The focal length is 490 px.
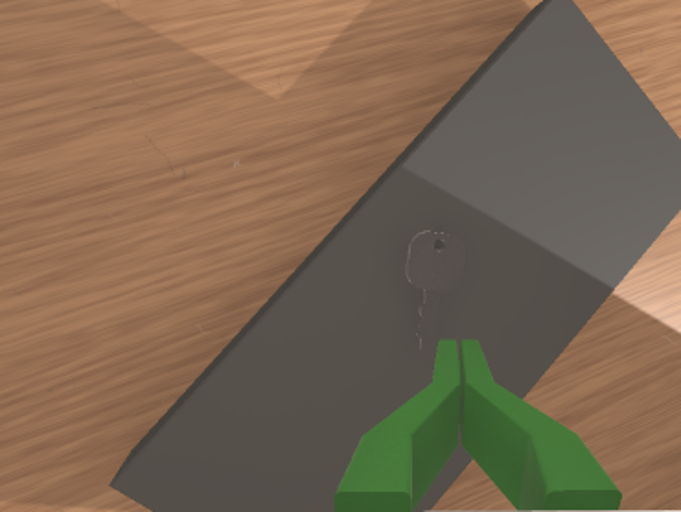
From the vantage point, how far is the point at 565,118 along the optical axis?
157 mm

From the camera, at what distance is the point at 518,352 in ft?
0.544

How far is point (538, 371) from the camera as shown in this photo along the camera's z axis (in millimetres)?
167

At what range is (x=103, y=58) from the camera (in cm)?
16.7

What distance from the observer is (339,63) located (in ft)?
0.562

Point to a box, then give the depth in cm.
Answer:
(345,330), 16.0 cm

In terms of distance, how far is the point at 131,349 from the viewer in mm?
178

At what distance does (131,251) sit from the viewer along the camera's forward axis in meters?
0.174

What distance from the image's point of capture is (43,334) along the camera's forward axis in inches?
6.91
